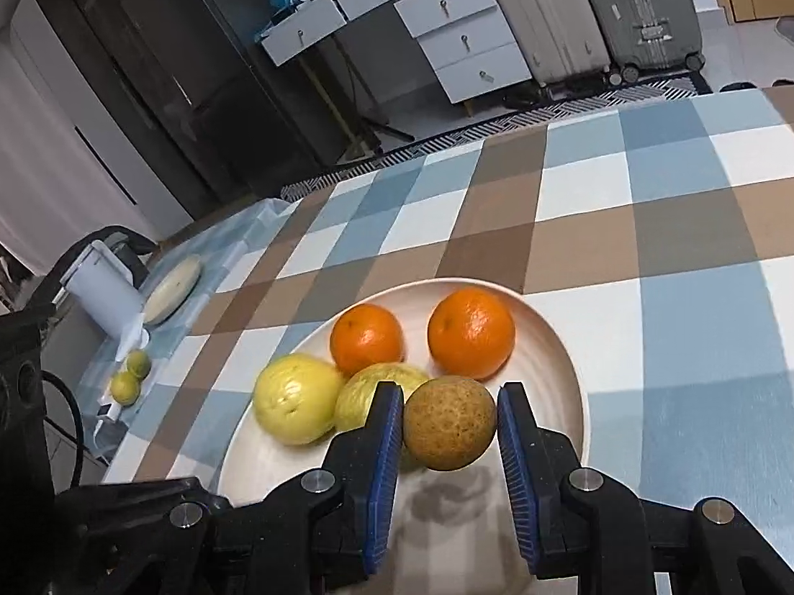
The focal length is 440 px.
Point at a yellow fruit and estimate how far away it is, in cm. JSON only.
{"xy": [297, 388], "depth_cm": 20.5}
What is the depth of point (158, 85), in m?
1.86
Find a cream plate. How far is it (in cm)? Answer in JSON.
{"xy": [453, 566], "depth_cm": 15.0}
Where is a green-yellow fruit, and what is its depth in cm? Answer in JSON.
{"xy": [125, 388], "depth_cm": 58.3}
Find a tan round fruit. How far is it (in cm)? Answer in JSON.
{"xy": [449, 416], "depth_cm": 12.0}
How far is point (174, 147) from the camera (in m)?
2.21
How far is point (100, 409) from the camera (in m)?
0.60
